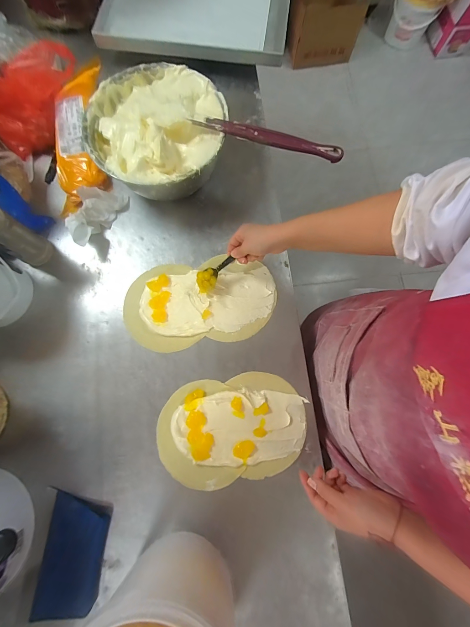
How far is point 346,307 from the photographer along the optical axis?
492mm

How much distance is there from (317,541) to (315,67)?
2043 millimetres

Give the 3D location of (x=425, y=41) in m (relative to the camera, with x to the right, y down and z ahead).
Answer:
(1.017, -1.451, 1.412)

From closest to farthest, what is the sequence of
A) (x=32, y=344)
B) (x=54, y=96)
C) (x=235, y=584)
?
(x=235, y=584) < (x=32, y=344) < (x=54, y=96)

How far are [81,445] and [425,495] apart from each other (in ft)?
1.656

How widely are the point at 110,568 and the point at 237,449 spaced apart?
268 millimetres

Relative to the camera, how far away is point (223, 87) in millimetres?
634

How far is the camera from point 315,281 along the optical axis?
4.253 ft

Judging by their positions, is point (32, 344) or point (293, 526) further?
point (32, 344)

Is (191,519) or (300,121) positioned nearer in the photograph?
(191,519)

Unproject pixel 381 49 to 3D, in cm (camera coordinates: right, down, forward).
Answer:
(81.8, -146.9, 147.4)

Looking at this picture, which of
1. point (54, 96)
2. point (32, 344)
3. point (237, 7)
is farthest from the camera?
point (237, 7)

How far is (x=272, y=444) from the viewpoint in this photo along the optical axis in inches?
18.40

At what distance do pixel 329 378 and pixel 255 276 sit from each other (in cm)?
23.8

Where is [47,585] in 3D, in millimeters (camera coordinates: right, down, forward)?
(-275, 400, 389)

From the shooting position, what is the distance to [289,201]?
55.77 inches

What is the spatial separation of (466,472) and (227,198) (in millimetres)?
576

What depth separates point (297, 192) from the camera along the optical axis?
4.693ft

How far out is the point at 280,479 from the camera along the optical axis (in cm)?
45.3

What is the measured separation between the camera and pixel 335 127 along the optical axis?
141.5 cm

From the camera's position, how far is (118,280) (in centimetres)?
53.7

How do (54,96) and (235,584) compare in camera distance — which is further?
(54,96)

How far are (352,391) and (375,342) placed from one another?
75 mm
